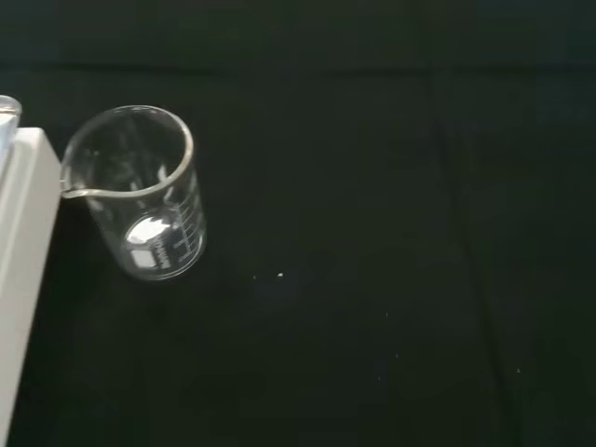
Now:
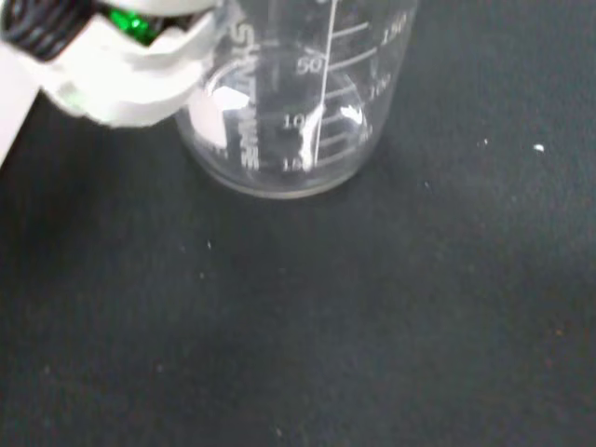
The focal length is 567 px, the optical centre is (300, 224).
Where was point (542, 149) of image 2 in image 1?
[281, 275]
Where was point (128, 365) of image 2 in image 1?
[96, 420]
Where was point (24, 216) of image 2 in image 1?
[40, 363]
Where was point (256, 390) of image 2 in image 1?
[150, 420]
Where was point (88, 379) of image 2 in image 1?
[81, 429]
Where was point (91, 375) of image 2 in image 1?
[82, 427]
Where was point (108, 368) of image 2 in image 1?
[88, 423]
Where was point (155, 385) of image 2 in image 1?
[108, 426]
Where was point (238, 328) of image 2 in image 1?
[141, 395]
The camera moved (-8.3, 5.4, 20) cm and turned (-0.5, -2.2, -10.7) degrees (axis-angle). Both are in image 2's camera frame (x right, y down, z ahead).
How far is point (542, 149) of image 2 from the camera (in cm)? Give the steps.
In image 1: (281, 275)
Lens distortion: small
With the camera's turn undone = (281, 275) rotated by (0.5, 2.2, 10.7) degrees = (294, 268)
Disparity in x = 294 - 542 = -248 px
Pixels from centre = 294 - 300 = -6 px
Depth = (focal length × move right - pixels from centre × move ahead) / disparity = (567 × (-8.3) - (-6) × 20) / (-248) = (-4706.1 - (-120)) / (-248) = -4586.1 / (-248) = 18.5 cm
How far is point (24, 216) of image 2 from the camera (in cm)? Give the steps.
In image 1: (40, 363)
Lens distortion: small
With the camera's turn undone = (40, 363) rotated by (0.5, 2.2, 10.7) degrees = (46, 308)
Disparity in y = 308 - 216 = 92 px
Pixels from centre = 308 - 224 = 84 px
Depth = (focal length × move down - pixels from centre × move ahead) / disparity = (567 × 5.4 - 84 × 20) / 92 = (3061.8 - 1680) / 92 = 1381.8 / 92 = 15.0 cm
